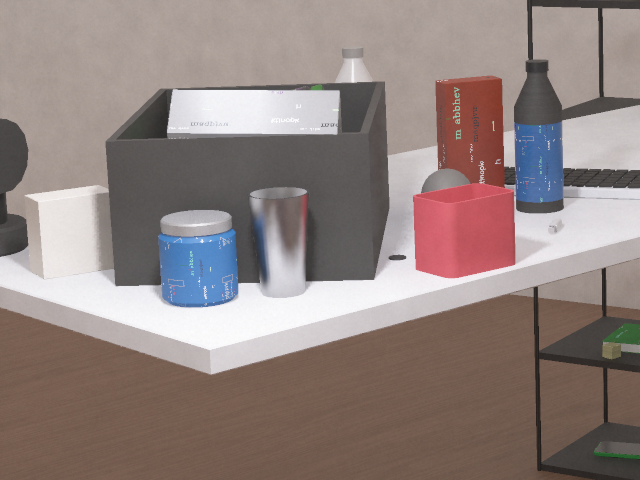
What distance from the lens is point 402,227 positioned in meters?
2.542

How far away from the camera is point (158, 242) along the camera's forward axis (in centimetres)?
228.9

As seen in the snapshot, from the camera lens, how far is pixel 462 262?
2271 millimetres

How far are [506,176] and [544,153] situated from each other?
186mm

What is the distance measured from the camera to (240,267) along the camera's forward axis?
7.507 feet

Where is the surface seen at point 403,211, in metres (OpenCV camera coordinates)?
(0.111, -0.038, 2.637)

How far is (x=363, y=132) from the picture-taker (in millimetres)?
2249

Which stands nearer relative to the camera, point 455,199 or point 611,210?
point 455,199

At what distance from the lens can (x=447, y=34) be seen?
508.3cm

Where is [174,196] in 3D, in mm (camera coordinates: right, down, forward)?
(-166, -50, 2275)

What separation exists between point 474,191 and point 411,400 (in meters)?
1.978

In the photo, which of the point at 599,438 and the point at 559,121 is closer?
the point at 559,121

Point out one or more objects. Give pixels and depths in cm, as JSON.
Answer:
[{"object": "jar", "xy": [198, 258], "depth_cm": 217.4}, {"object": "cup", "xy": [280, 239], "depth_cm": 219.6}]

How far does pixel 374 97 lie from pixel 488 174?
0.225m

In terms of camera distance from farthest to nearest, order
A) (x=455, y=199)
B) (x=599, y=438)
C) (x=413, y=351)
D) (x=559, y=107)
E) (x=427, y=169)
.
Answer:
(x=413, y=351) → (x=599, y=438) → (x=427, y=169) → (x=559, y=107) → (x=455, y=199)

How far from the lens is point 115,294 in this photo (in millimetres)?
2267

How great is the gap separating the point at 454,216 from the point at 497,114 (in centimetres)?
39.9

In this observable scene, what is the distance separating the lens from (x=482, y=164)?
8.618 feet
